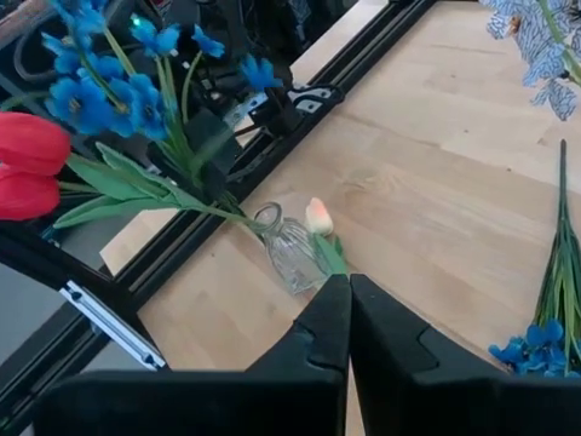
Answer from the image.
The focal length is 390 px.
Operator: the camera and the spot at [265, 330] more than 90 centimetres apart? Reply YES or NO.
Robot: NO
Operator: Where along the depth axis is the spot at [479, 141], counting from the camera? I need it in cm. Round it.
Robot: 46 centimetres
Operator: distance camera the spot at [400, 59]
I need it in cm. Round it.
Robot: 62 centimetres
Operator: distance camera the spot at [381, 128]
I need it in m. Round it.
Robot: 0.55 metres
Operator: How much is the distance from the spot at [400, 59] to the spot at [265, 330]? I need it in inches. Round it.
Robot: 19 inches
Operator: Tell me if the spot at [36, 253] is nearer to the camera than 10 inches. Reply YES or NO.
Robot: NO
